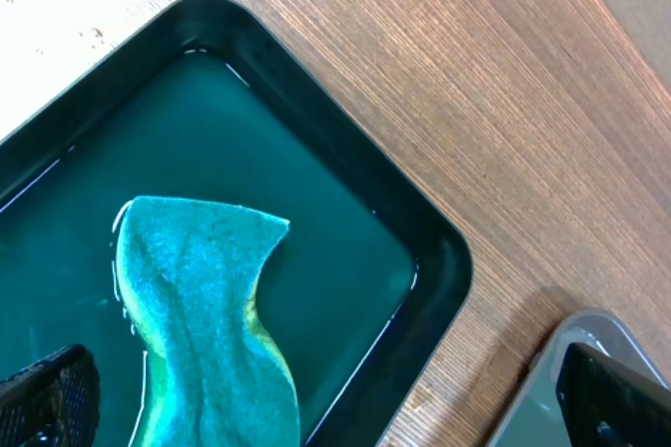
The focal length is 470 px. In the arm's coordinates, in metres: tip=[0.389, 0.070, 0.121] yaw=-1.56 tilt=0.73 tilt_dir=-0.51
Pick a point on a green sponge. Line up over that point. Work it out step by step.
Green sponge: pixel (196, 244)
Spot straight below the gripper: (225, 325)
Offset right in the image ~ -0.013 m
Offset up in the image ~ 0.032 m
Image right, in the arm's axes = (cos(yaw), sin(yaw)) = (cos(-1.56), sin(-1.56)) = (0.011, -1.000)
Image up, in the arm's axes = (-sin(yaw), cos(yaw)) = (1.000, 0.011)
Move = offset right * image right + offset up * image up = -0.013 * (0.011, -1.000) + 0.032 * (1.000, 0.011) = (0.032, 0.013) m
Target = tip + move = (0.389, 0.070) + (0.032, 0.013) = (0.421, 0.083) m
Length of the move = sqrt(0.032**2 + 0.013**2) = 0.035 m
Lined up to begin with (within 0.02 m)? 0.035 >= 0.02, so no
